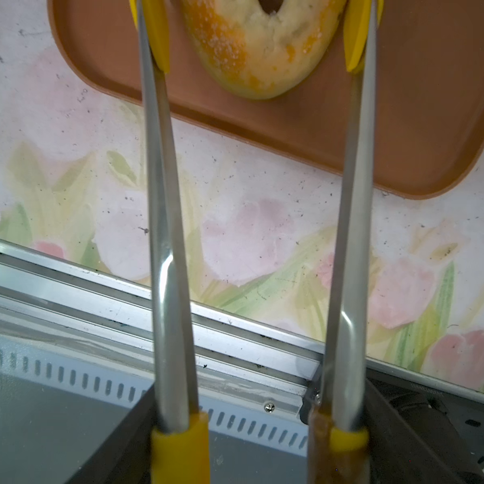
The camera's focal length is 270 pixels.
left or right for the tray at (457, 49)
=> right
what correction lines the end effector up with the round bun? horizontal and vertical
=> right 0.001 m and up 0.104 m
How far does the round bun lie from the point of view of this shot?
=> 0.130 m
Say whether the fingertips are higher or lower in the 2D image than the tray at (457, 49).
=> lower
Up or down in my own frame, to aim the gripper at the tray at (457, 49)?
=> up
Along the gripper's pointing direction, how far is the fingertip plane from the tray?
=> 0.130 m
